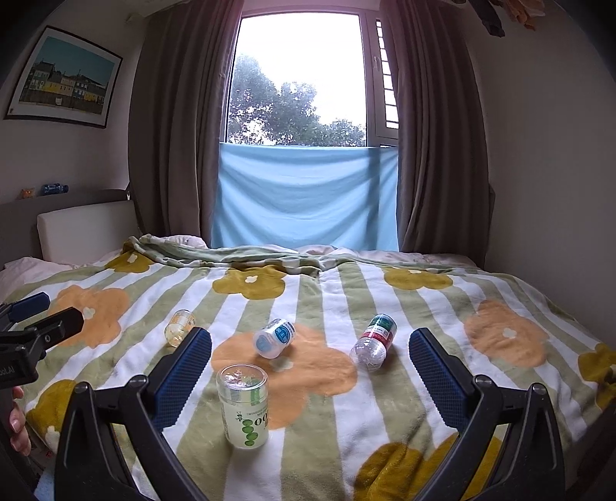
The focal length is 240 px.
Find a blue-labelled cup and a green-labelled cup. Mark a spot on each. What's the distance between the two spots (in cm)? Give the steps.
Blue-labelled cup: pixel (274, 337), depth: about 41.8 cm
Green-labelled cup: pixel (243, 407), depth: about 22.2 cm
Offset across the image: about 2.6 cm
Depth offset = 41.8 - 22.2 = 19.6 cm
Straight-line distance = sqrt(offset across the image^2 + depth offset^2) = sqrt(2.6^2 + 19.6^2) = 19.8 cm
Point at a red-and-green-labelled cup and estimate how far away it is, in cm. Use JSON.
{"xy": [374, 342], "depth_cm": 39.0}
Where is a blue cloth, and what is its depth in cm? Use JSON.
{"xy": [304, 197], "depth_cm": 128.6}
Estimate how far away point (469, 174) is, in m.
1.026
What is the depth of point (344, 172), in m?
1.261
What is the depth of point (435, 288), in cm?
63.3
